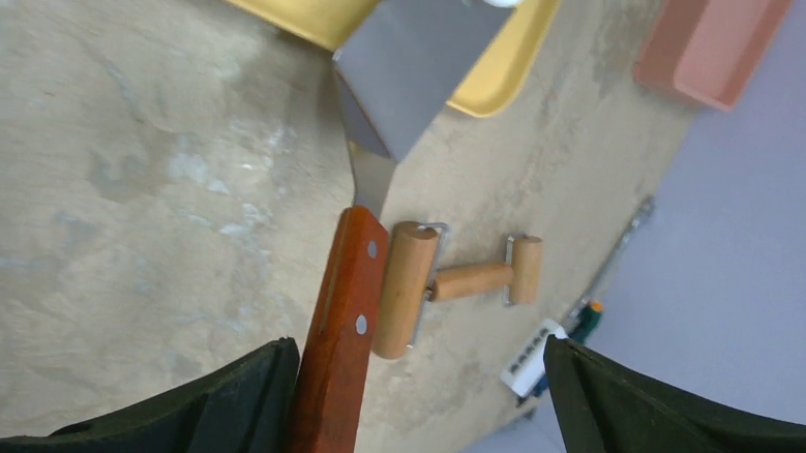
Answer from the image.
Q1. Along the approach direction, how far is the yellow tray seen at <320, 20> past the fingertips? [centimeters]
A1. Roughly 14.1 centimeters.

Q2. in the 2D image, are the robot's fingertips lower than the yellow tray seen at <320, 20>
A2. Yes.

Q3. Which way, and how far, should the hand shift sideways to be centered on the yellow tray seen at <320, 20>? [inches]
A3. 1.9 inches left.

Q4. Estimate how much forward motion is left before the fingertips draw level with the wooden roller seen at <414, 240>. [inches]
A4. Roughly 5.1 inches.

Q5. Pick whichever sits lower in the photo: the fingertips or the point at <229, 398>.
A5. The point at <229, 398>.

